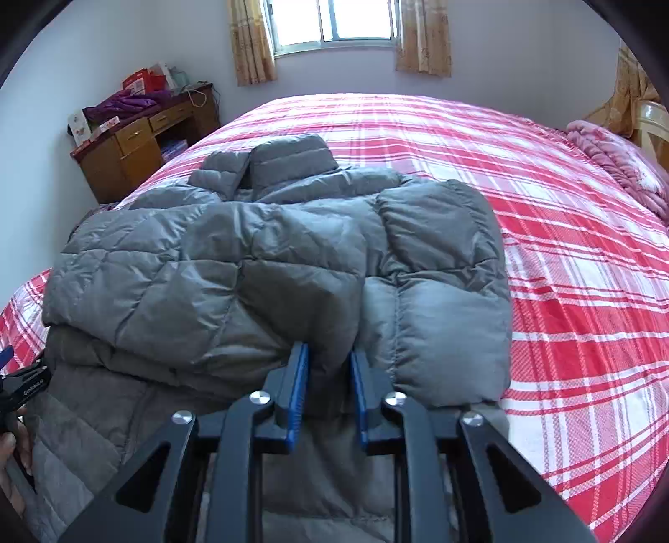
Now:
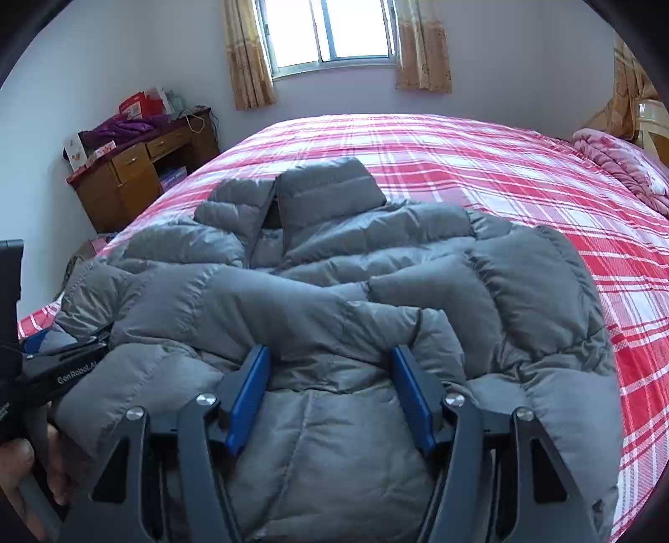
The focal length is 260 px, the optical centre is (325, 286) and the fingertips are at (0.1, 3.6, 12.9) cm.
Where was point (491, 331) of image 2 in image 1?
[378, 246]
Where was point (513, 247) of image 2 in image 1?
[413, 193]
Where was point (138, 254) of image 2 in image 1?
[138, 206]
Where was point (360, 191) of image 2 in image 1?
[314, 160]
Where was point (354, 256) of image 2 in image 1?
[295, 204]
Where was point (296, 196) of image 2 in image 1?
[263, 163]
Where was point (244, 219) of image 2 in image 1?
[224, 182]
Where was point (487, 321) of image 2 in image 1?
[376, 239]
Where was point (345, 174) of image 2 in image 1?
[304, 147]
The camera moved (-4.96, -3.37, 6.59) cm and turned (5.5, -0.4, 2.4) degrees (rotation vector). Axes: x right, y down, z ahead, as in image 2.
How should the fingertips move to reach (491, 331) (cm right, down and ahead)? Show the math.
Match in image 1: (378, 246)
Lens distortion: too large to triangulate
Depth by eye ≈ 11.1 cm
Right of the camera ≈ 8.4 cm
Down from the camera ≈ 2.3 cm
Offset = (right, down, depth) - fingertips = (8.4, 2.3, 11.1) - (0.1, 3.6, 12.9) = (8.3, -1.3, -1.8) cm
Between the fingers? no
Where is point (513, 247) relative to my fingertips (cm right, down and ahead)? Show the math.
Match in image 1: (413, 193)
Lens distortion: too large to triangulate
Depth by eye ≈ 13.2 cm
Right of the camera ≈ 12.0 cm
Down from the camera ≈ -2.5 cm
Offset = (right, down, depth) - fingertips = (12.0, -2.5, 13.2) - (0.1, 3.6, 12.9) = (11.9, -6.1, 0.3) cm
Between the fingers? no
